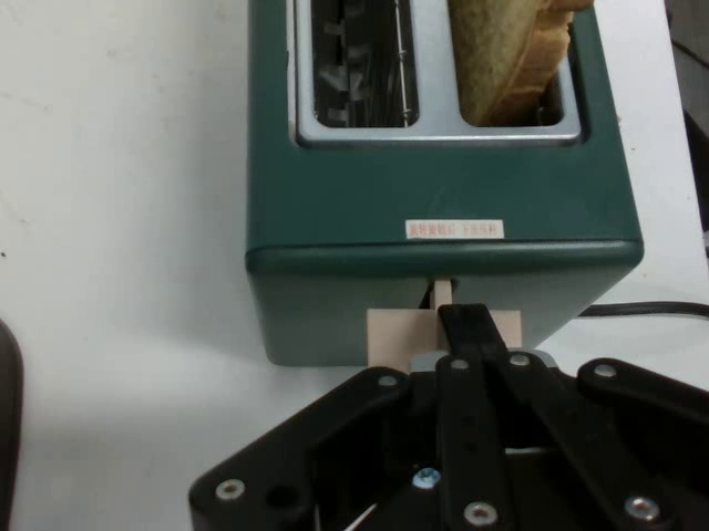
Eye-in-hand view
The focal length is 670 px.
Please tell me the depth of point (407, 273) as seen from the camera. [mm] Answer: 208 millimetres.
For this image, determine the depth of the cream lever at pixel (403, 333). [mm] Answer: 218 millimetres.
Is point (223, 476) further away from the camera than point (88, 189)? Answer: No.
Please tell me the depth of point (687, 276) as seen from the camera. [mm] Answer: 381 millimetres.
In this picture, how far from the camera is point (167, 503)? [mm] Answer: 320 millimetres.
